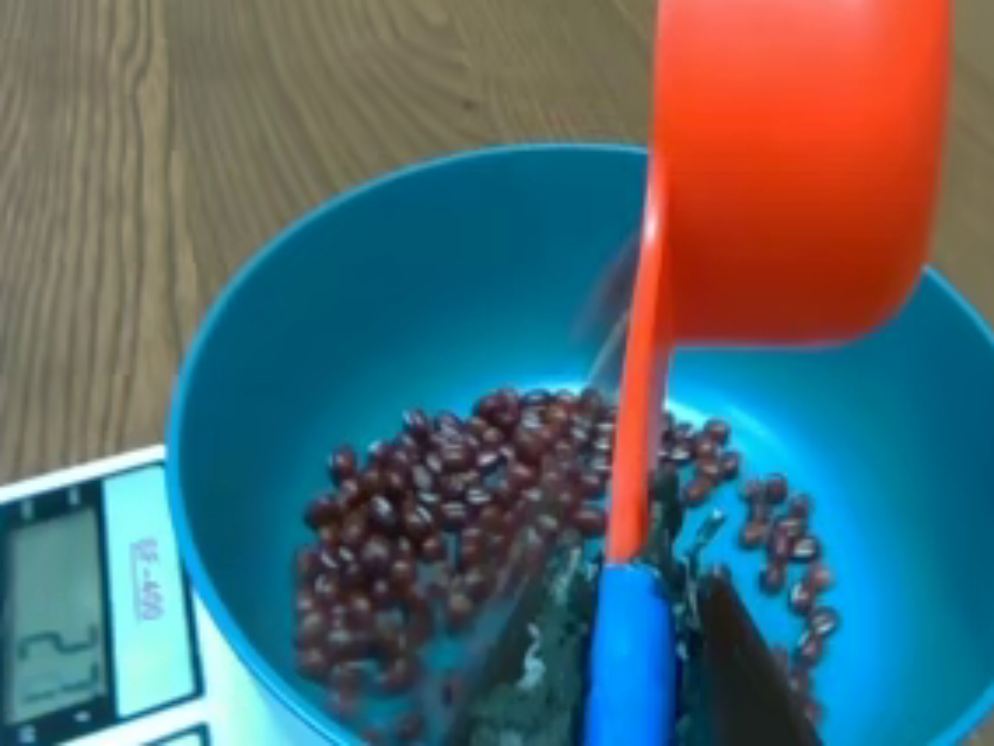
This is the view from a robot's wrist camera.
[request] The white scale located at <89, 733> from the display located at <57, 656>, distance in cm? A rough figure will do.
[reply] Approximately 2cm
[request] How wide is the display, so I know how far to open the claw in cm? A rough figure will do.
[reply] Approximately 2cm
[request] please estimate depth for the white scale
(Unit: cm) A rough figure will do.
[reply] Approximately 24cm
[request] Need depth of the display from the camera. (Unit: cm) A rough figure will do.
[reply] Approximately 25cm
